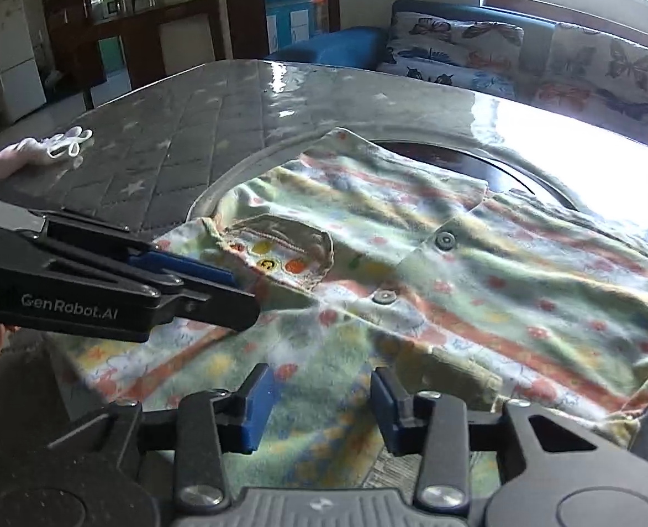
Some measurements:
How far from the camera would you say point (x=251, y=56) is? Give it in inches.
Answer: Roughly 101.9 inches.
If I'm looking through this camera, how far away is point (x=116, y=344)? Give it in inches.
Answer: I'd say 7.4 inches.
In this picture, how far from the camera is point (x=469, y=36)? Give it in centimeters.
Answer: Around 149.0 centimeters.
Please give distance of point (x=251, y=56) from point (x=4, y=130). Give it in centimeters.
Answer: Best guess: 284.6 centimeters.
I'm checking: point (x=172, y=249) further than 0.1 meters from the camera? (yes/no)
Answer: yes
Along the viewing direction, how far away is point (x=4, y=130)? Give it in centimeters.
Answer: Point (x=4, y=130) sits about 313.0 centimeters away.
